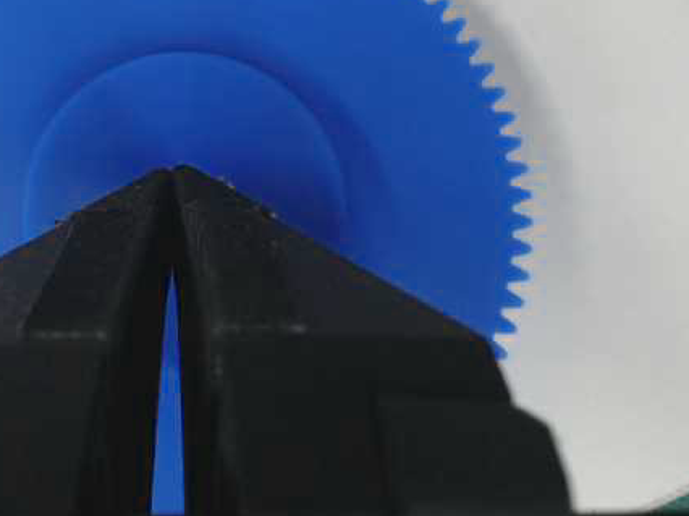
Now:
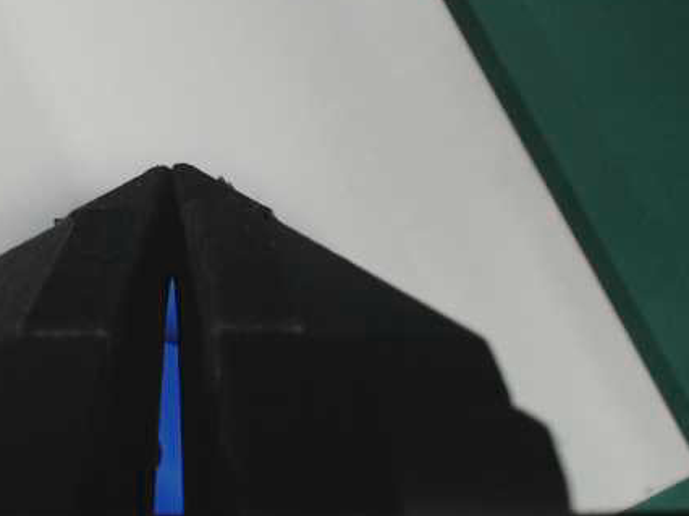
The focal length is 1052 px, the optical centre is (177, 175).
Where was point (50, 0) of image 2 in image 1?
out of view
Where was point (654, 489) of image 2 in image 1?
out of view
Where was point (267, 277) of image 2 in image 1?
on the gripper
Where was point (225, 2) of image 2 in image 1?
out of view
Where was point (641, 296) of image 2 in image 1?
out of view
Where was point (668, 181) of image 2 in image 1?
out of view
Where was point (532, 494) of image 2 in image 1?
on the gripper
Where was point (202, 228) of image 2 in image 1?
on the gripper
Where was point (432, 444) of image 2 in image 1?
on the gripper
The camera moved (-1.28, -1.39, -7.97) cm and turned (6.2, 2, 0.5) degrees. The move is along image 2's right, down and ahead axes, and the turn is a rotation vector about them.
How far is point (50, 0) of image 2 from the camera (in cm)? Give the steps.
Same point in image 1: out of view, so can't triangulate
Estimated depth ~ 31.5 cm
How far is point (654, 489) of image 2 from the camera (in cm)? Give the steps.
Same point in image 1: out of view, so can't triangulate
Estimated depth ~ 28.0 cm
